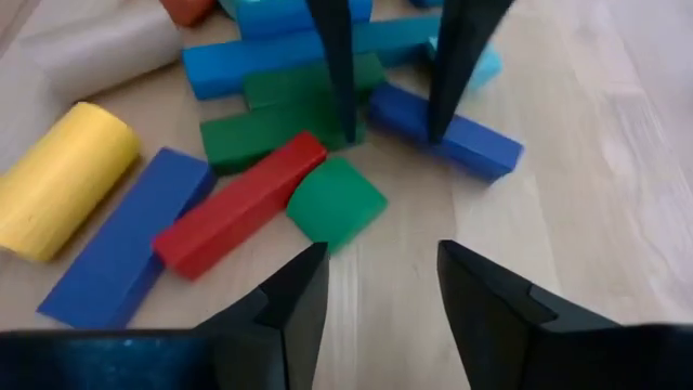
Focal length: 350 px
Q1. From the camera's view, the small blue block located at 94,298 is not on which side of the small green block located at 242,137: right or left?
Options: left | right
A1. right

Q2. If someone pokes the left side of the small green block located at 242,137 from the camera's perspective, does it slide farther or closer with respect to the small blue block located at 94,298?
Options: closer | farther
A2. farther

